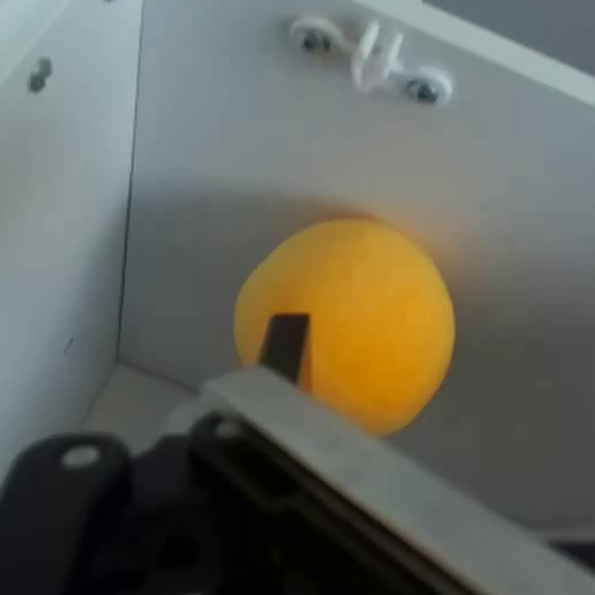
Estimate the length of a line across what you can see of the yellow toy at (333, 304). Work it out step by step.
Physical size ≈ 6.4 cm
Endpoints: (259, 264), (449, 366)
Size in pixels = √((449 − 259)² + (366 − 264)²) = 216 px
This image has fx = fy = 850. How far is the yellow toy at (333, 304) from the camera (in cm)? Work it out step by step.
Distance from the camera = focal length × physical size ÷ size in pixels = 850 × 6.4 ÷ 216 = 25.2 cm
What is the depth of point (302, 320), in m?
0.148
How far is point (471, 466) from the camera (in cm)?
38.9
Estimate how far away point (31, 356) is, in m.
0.260
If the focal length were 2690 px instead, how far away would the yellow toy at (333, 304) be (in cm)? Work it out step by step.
Distance from the camera = focal length × physical size ÷ size in pixels = 2690 × 6.4 ÷ 216 = 79.7 cm
